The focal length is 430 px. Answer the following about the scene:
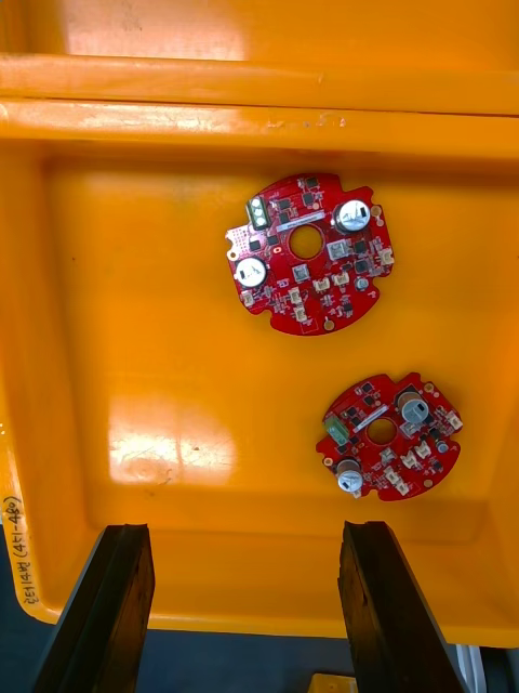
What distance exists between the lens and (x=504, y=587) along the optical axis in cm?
28.6

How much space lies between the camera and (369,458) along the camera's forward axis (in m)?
0.288

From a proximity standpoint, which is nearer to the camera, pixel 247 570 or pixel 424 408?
pixel 424 408

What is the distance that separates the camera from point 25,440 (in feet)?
0.782

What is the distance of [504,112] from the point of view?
0.166 m

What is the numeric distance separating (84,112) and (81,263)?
0.343ft

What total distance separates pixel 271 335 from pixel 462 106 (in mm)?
154

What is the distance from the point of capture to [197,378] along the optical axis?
28.1 cm

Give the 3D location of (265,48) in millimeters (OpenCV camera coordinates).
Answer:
(8, -148, 216)

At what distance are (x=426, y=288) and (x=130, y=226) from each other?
0.181m

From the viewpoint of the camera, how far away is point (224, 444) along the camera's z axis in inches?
11.77

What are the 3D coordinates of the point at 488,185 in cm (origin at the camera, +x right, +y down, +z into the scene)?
(13.4, -8.4, 23.6)

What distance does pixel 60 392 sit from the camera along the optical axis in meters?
0.272

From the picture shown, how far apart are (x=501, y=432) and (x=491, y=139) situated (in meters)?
0.204

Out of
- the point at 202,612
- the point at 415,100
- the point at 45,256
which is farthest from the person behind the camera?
the point at 202,612

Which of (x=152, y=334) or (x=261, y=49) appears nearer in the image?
(x=261, y=49)

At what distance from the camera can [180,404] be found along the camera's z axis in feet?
0.946

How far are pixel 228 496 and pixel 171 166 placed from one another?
229mm

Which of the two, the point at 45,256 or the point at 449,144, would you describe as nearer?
the point at 449,144

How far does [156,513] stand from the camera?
32.2 cm

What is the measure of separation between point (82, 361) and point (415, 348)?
21.6 centimetres

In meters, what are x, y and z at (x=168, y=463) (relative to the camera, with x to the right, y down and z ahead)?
(-0.058, 0.092, 0.306)

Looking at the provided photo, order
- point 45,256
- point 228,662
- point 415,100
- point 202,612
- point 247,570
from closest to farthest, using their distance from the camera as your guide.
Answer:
point 415,100 → point 45,256 → point 202,612 → point 247,570 → point 228,662
